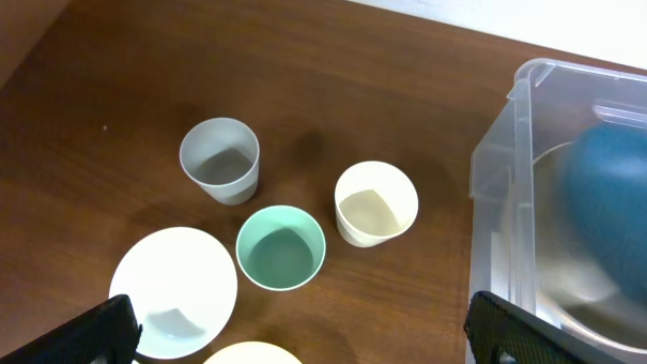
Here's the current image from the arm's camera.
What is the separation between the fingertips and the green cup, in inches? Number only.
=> 11.3
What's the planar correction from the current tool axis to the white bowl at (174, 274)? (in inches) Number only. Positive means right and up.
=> -5.5, -6.8
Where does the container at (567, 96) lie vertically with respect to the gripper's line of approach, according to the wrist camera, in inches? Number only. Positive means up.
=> 0.2
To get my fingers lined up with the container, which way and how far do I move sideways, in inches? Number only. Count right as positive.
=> 10.1
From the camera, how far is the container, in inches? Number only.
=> 13.2
